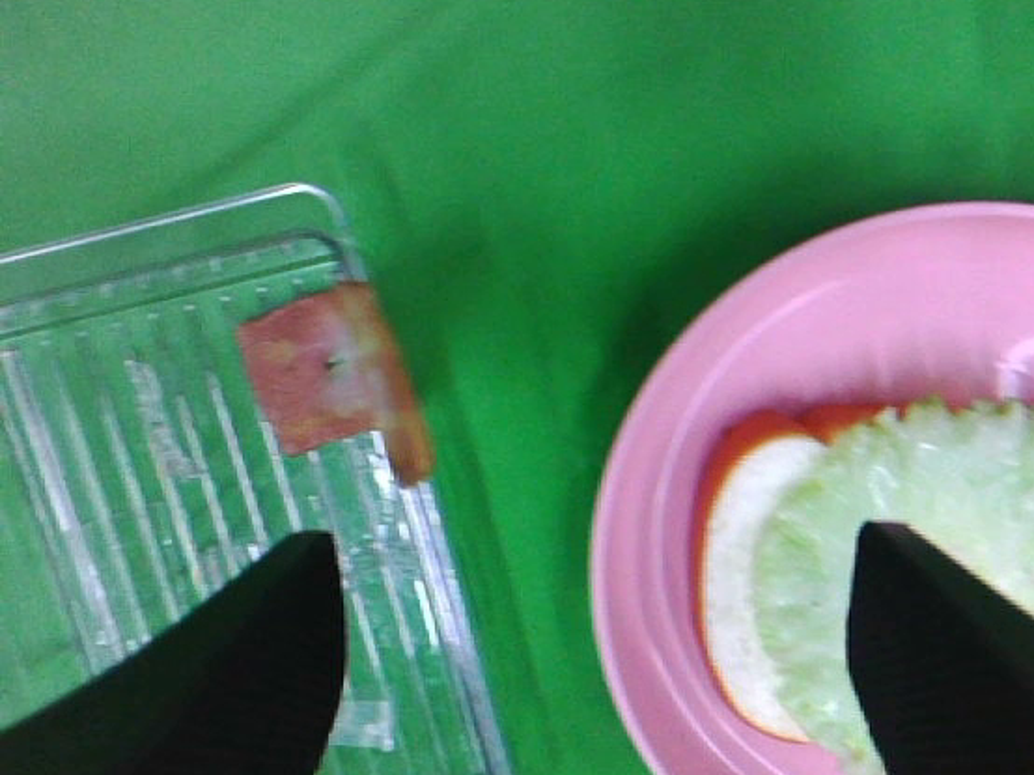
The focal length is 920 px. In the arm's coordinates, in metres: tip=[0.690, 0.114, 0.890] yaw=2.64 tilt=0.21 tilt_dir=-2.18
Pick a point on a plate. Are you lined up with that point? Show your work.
Plate: at (960, 301)
Going straight down, the gripper lands at: (572, 376)
Offset right in the picture ≈ 0.110 m
Offset up in the picture ≈ 0.025 m
Picture right, in the arm's axes = (cos(yaw), sin(yaw)) = (cos(2.64), sin(2.64)) = (-0.877, 0.481)
Picture up, in the arm's axes = (-sin(yaw), cos(yaw)) = (-0.481, -0.877)
Move = offset right × picture right + offset up × picture up = 0.110 × (-0.877, 0.481) + 0.025 × (-0.481, -0.877) = (-0.108, 0.031) m
Goal = tip + move = (0.690, 0.114) + (-0.108, 0.031) = (0.582, 0.145) m
Length of the move = √((-0.108)² + 0.031²) = 0.112 m
Lined up (within 0.02 m)? 0.112 ≥ 0.02, so no
